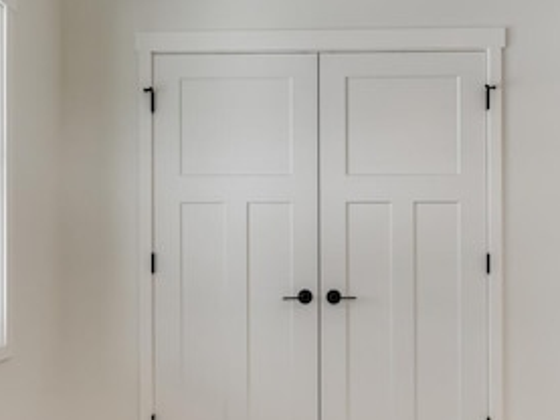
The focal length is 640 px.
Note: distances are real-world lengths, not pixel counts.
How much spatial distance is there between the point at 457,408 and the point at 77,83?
2346mm

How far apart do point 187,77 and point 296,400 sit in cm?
160

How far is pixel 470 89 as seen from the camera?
296 centimetres

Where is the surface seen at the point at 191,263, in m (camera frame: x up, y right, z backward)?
(-0.26, -0.41, -3.05)

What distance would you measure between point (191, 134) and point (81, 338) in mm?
1093

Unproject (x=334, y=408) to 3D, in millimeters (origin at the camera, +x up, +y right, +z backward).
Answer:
(-927, 258, -2952)

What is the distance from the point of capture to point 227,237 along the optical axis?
3.04m

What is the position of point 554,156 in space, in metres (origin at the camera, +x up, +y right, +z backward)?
(0.24, 1.27, -2.91)

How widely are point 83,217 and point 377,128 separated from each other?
1.44 m

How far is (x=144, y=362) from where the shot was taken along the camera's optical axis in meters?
3.03

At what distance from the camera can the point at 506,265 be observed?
2.91 m

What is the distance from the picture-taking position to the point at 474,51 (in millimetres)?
2965

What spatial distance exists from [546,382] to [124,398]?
77.4 inches

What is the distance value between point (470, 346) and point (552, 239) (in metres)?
0.62

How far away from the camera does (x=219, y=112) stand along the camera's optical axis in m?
3.06

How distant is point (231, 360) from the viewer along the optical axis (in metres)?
3.02

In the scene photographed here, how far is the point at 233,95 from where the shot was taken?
305cm

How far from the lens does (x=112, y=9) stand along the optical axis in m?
3.13
